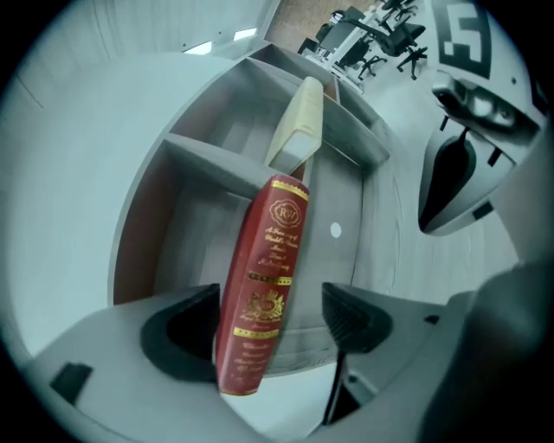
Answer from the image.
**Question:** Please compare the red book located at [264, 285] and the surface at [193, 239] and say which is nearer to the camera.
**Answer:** That would be the red book located at [264, 285].

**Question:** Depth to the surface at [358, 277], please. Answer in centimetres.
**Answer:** Looks like 37.3 centimetres.

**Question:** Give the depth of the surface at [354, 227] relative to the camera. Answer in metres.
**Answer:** I'd say 0.427 metres.

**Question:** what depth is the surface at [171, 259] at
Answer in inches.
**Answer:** Looks like 8.4 inches.

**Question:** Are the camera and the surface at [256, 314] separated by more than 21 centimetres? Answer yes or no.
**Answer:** No.

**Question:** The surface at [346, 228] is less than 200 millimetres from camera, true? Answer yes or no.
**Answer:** No.

